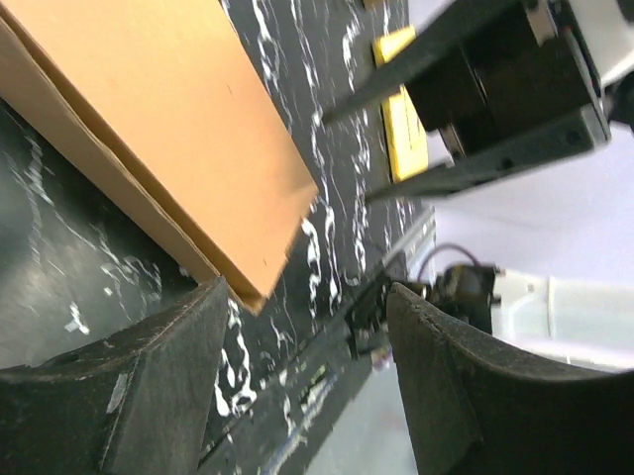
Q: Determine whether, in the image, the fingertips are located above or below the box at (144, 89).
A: Below.
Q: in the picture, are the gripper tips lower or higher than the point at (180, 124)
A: Lower.
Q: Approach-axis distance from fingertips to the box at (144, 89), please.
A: 6.4 cm.
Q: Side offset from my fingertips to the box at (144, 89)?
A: Left: 6.5 cm.
